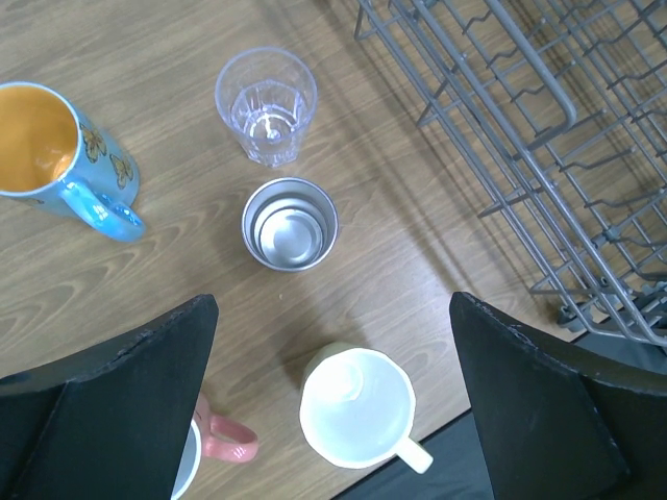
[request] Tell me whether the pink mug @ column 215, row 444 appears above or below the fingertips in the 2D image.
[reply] below
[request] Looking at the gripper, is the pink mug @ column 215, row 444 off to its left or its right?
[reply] left
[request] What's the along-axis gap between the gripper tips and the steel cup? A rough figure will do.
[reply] ~0.20 m
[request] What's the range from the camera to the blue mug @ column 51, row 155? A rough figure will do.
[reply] ~0.37 m
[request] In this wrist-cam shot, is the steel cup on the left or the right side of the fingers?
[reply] left
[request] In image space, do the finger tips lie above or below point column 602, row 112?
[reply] below
